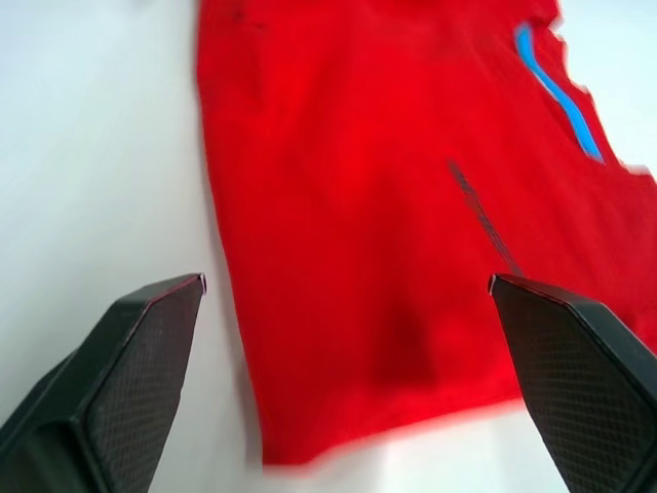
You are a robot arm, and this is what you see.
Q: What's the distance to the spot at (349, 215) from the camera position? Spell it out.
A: Fifteen centimetres.
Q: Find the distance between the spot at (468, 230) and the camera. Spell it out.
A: Sixteen centimetres.
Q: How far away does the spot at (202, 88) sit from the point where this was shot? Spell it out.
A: Sixteen centimetres.
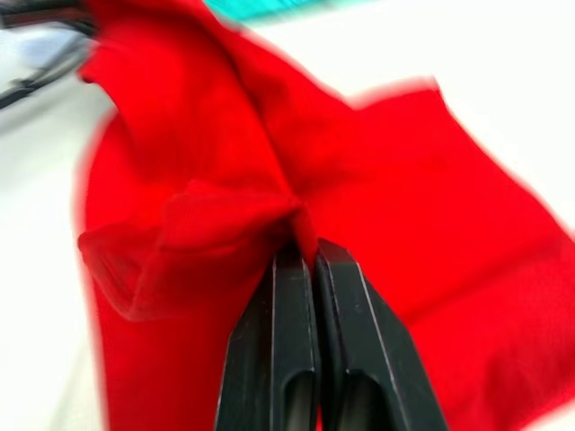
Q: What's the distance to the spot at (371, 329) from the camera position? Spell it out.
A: Six centimetres.
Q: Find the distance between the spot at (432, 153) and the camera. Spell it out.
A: Twenty-one centimetres.
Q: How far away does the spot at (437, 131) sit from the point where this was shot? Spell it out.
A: Twenty-two centimetres.
